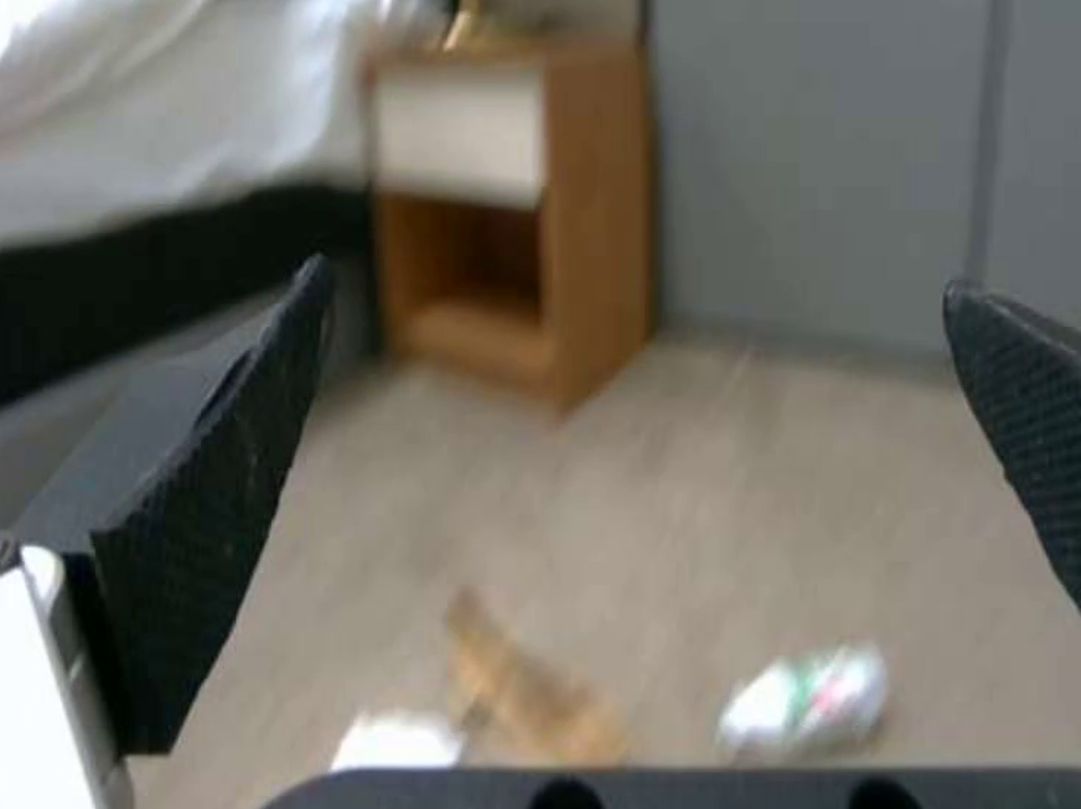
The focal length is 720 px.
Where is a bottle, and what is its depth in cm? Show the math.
Position in the image: (805, 699)
Edge pixels: (718, 722), (885, 690)
Apparent size = √((885 − 718)² + (722 − 690)²) = 170 px
Actual size ≈ 13.3 cm
Distance from the camera = focal length × actual size / apparent size = 720 × 13.3 / 170 = 56.3 cm
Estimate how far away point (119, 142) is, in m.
0.81
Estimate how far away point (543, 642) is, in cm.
67.9
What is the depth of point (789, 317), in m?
1.21
